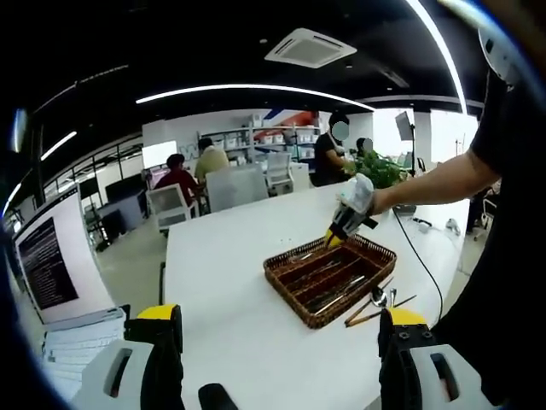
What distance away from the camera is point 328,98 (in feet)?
16.192

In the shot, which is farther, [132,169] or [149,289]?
[132,169]

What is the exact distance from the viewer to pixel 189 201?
6.431ft

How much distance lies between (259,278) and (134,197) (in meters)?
4.186

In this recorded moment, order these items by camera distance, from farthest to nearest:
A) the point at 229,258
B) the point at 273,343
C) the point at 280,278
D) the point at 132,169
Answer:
1. the point at 132,169
2. the point at 229,258
3. the point at 280,278
4. the point at 273,343

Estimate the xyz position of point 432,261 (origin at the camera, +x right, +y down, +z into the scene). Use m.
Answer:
(0.542, 0.143, 0.475)

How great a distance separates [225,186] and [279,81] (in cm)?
385.0

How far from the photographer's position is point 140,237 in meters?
2.773

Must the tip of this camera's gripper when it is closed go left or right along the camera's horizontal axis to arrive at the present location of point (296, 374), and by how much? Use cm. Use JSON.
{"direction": "right", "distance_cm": 2.7}

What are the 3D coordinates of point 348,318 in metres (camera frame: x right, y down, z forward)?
(0.153, 0.225, 0.361)

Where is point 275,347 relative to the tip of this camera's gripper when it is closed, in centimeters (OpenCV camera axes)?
(-1.3, 21.3, 19.0)

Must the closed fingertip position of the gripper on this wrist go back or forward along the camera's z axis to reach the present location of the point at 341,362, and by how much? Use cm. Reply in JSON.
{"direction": "forward", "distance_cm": 13.7}

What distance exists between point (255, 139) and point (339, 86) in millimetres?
3025

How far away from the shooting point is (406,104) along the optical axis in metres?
3.631

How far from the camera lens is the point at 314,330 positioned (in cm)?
34.5

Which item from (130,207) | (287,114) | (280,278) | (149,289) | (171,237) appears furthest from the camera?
(287,114)

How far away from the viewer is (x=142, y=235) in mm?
2830

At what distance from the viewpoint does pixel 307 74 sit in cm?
313.1

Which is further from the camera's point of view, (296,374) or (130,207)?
(130,207)

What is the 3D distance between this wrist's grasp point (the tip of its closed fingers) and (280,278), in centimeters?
35.6

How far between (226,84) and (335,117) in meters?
2.812

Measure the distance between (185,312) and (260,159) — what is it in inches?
210.79

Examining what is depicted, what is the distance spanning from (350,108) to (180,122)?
233.94 inches

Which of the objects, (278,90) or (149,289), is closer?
(149,289)

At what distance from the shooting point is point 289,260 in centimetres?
57.7

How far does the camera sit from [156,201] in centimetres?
174.2

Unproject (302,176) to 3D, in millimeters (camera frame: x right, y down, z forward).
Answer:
(358, -857, 3298)
